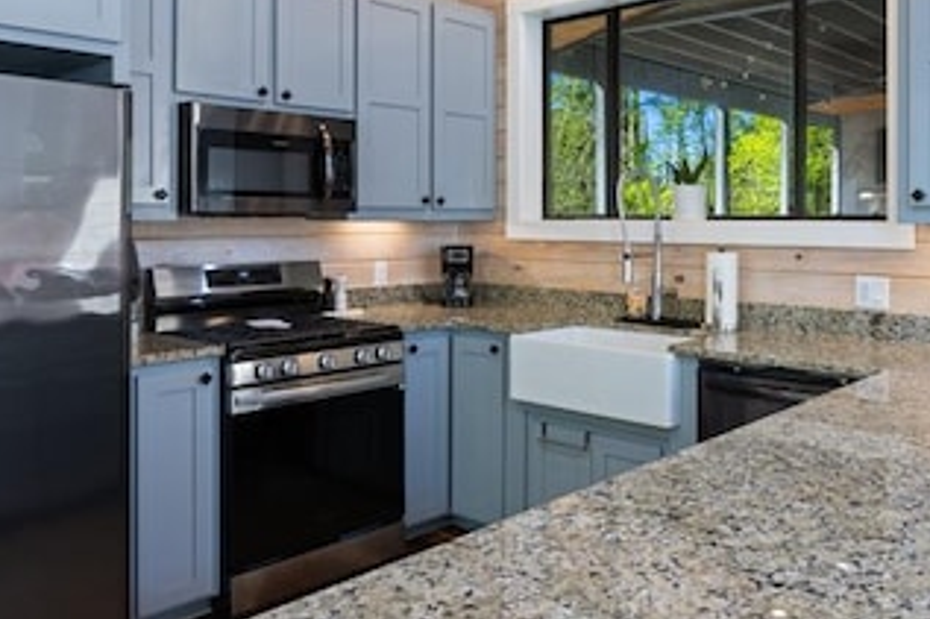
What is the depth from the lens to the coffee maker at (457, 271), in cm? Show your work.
Edge pixels: (457, 243), (457, 306)
Physical size across the view: about 29.1 cm
Size in the image = 306 - 243 = 63 px
Focal length: about 900 px
Depth = focal length * physical size / size in the image = 900 * 29.1 / 63 = 415.7 cm
